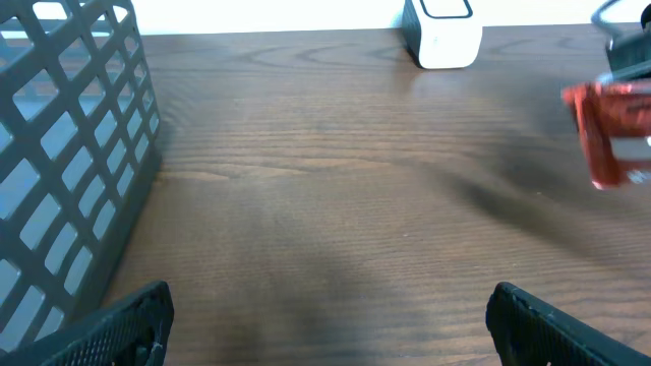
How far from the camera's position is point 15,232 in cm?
13.8

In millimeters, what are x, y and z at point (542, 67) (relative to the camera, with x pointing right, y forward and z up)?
(318, 484, 172)

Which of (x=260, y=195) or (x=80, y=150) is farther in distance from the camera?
(x=260, y=195)

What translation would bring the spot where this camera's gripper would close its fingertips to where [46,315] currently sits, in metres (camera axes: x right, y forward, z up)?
(-0.137, 0.065, -0.031)

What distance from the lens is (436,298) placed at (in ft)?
0.770

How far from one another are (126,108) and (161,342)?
19.0 cm

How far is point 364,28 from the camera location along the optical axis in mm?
560

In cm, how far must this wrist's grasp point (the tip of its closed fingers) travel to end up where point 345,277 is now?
15.3

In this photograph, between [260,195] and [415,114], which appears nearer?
[260,195]

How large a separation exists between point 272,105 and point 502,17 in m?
0.470

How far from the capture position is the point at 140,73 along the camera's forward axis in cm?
26.0

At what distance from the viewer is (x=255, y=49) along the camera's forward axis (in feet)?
1.629

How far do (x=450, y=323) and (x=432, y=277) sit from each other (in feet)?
0.114

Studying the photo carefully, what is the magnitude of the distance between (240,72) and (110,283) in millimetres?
310

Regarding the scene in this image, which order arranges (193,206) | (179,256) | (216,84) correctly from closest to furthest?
(179,256), (193,206), (216,84)

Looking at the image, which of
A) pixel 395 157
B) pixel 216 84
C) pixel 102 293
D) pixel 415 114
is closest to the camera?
pixel 102 293

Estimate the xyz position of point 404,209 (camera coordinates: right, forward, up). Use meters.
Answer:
(0.067, 0.290, -0.023)

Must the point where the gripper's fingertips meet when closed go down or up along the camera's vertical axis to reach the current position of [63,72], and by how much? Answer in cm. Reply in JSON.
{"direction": "up", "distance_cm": 8.9}

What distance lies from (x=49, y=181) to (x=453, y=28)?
17.77 inches

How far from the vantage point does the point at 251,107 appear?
1.279 ft

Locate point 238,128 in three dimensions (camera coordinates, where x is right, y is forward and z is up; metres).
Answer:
(-0.098, 0.361, 0.060)

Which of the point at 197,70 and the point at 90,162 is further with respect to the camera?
the point at 197,70

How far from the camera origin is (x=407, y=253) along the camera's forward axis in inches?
10.21

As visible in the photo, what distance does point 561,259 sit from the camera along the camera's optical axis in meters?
0.259

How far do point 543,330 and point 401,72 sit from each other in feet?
1.423

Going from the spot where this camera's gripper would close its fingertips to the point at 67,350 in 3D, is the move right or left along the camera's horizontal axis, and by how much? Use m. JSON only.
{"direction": "left", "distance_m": 0.048}

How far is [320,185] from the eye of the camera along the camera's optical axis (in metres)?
0.307
